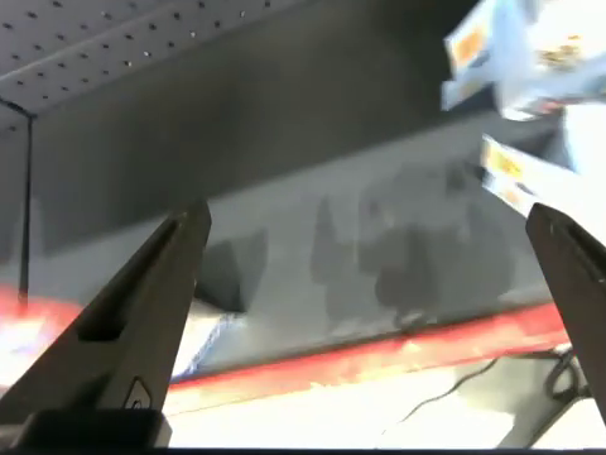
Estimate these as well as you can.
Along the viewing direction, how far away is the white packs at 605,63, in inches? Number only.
8.0
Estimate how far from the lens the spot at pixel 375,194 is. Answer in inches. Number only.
11.9
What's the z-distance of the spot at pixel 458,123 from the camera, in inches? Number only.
11.6
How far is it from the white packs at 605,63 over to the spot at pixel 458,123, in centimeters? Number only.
10.2
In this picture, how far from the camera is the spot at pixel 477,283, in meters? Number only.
0.260
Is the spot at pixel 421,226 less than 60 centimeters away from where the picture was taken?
yes
